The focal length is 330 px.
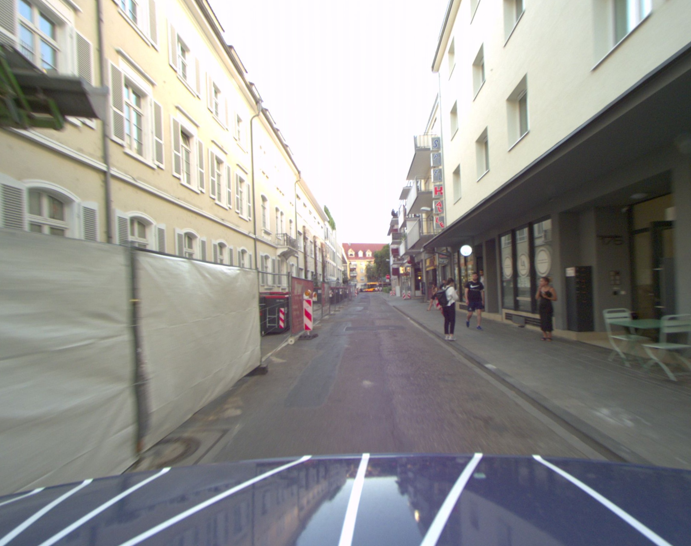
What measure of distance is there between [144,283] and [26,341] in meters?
1.12

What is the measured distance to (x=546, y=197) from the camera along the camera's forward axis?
743 centimetres

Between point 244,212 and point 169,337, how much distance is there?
17.4m

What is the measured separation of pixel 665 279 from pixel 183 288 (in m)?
7.15

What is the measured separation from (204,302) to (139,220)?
26.7 feet

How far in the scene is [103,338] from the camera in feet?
8.60

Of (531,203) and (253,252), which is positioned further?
(253,252)

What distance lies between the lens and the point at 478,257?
14.3 meters

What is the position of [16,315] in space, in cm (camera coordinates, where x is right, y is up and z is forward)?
(-184, -24, 198)

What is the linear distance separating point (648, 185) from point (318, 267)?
142 ft

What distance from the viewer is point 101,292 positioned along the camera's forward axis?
2.61 m

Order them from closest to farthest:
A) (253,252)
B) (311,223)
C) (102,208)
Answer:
(102,208) < (253,252) < (311,223)

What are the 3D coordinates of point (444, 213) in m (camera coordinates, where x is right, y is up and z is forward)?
(5.75, 3.43, 19.13)

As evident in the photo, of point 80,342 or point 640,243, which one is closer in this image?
point 80,342

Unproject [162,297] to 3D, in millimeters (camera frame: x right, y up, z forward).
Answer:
(-1751, -245, 3311)

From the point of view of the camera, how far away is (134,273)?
3.01 meters

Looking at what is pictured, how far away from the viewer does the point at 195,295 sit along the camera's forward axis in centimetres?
392

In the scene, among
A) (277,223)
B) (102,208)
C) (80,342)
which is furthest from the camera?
(277,223)

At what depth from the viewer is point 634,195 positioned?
5763mm

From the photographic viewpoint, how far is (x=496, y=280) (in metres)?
12.8

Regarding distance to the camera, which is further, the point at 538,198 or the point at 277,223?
the point at 277,223

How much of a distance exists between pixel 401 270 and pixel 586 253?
33.8m

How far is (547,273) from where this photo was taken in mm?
8476
